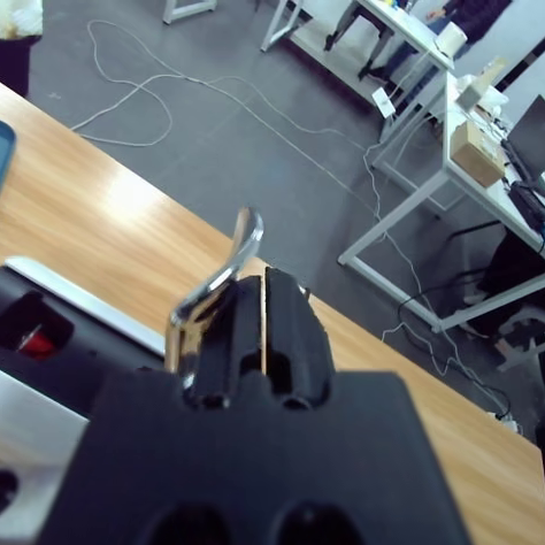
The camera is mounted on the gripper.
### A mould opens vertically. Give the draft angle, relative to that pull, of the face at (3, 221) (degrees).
90 degrees

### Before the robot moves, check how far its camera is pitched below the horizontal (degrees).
45 degrees

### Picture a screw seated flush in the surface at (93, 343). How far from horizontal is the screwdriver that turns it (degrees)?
85 degrees

